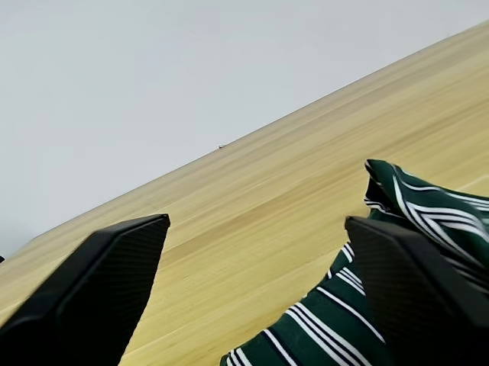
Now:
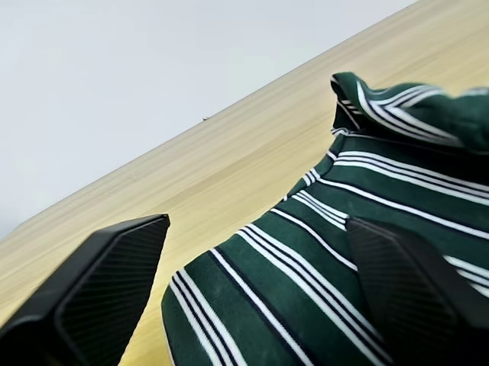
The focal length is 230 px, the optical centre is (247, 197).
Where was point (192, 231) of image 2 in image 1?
[223, 283]
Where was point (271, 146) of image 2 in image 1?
[296, 194]
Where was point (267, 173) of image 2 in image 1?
[295, 226]
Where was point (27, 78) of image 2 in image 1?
[54, 101]
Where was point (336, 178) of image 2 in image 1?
hidden
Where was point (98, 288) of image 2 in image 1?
on the gripper
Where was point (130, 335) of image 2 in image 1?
on the gripper
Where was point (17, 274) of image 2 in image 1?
hidden
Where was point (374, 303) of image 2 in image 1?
on the gripper
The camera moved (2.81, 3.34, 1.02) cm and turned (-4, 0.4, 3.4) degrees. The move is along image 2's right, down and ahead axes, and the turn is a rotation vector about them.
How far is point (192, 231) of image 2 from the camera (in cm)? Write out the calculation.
Same point in image 1: (223, 283)
Lens distortion: small
Corrected for the turn = (223, 283) rotated by (4, -0.4, -3.4) degrees = (227, 266)
Shift in x = 227 − 192 = 35 px
Pixels from centre = 227 − 247 = -20 px
Depth = (focal length × move right − pixels from centre × move ahead) ÷ shift = (230 × 2.81 − (-20) × 1.02) ÷ 35 = (646.3 − (-20.4)) ÷ 35 = 666.7 ÷ 35 = 19.0 cm
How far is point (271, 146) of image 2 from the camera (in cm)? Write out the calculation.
Same point in image 1: (296, 194)
Lens distortion: small
Corrected for the turn = (296, 194) rotated by (4, -0.4, -3.4) degrees = (294, 175)
Shift in y = 175 − 146 = 29 px
Pixels from centre = 175 − 197 = -22 px
Depth = (focal length × move down − pixels from centre × move ahead) ÷ shift = (230 × 3.34 − (-22) × 1.02) ÷ 29 = (768.2 − (-22.44)) ÷ 29 = 790.64 ÷ 29 = 27.3 cm
